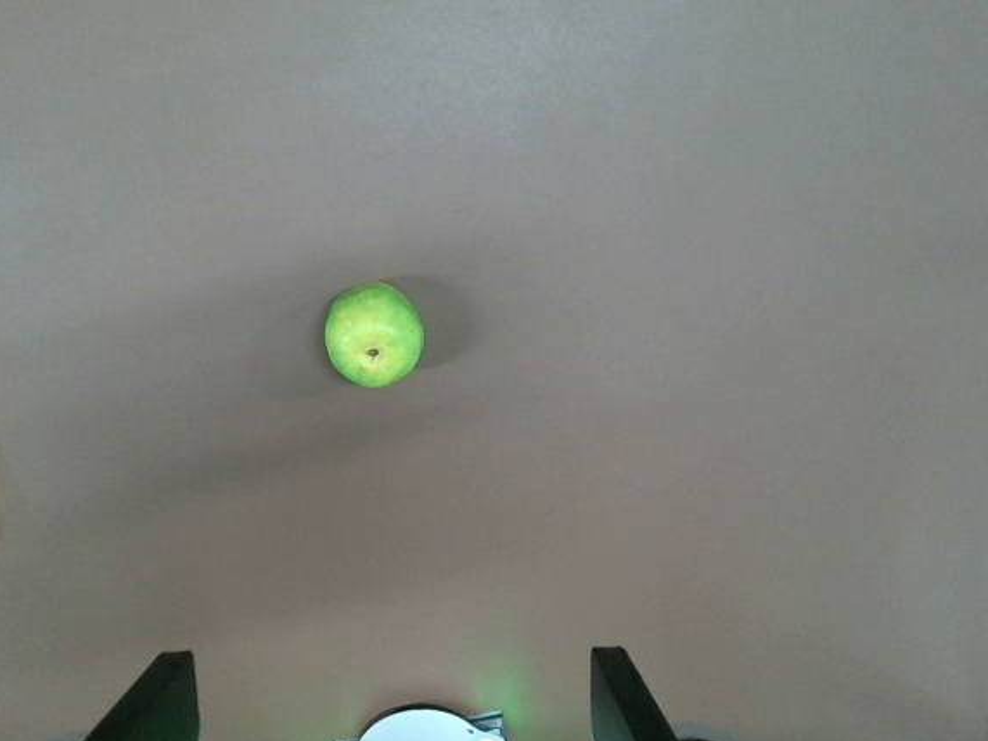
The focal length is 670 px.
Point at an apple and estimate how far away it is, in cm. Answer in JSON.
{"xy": [374, 328], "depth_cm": 49.6}
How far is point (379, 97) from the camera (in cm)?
49.7
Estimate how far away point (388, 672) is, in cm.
69.6
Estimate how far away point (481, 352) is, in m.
0.572
